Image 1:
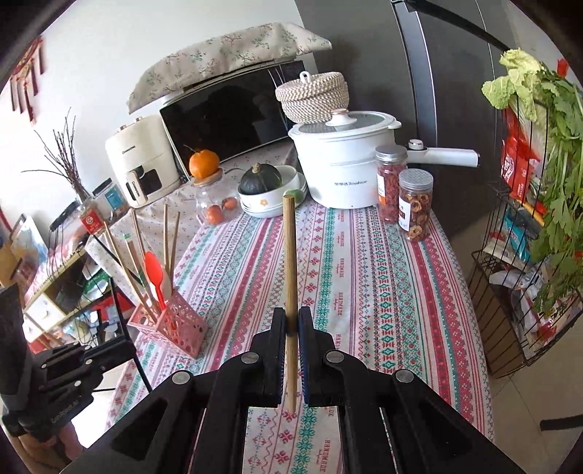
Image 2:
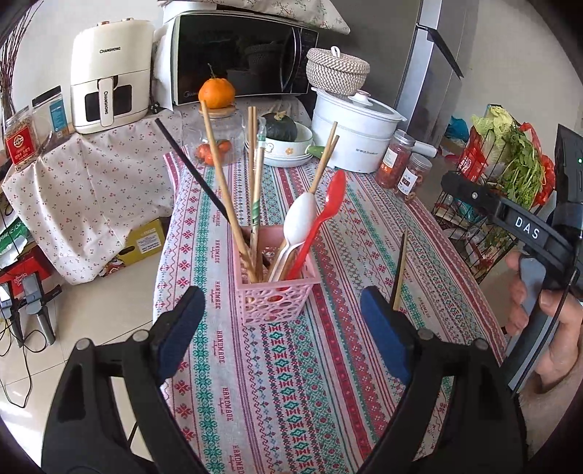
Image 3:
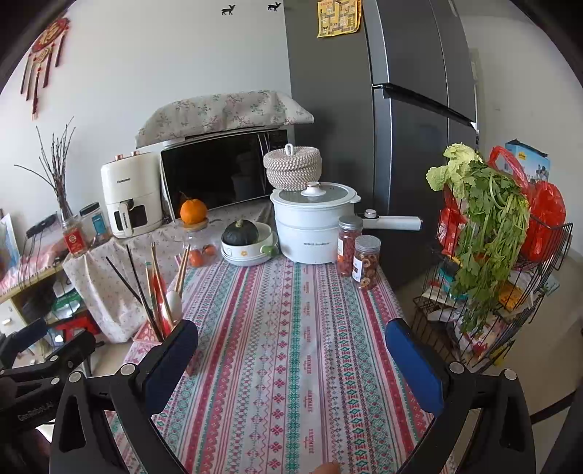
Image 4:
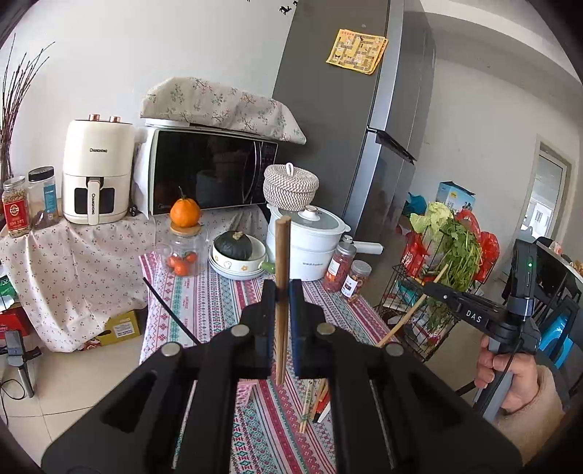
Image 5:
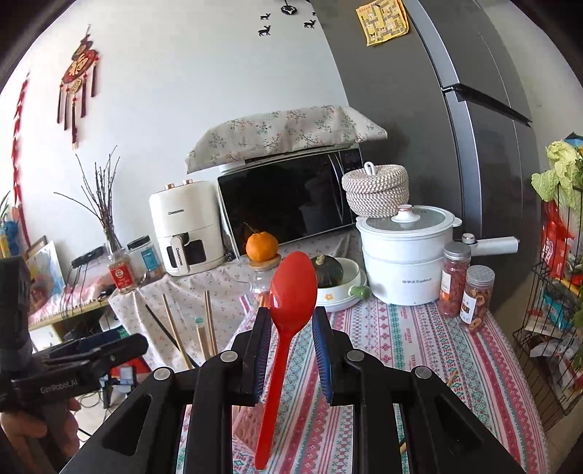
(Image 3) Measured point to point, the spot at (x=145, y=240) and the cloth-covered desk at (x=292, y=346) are 64.4 cm apart.
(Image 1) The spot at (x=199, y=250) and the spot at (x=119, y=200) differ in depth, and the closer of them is the spot at (x=199, y=250).
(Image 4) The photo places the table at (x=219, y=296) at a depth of 51.9 cm.
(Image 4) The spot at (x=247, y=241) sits 60.5 cm from the camera.
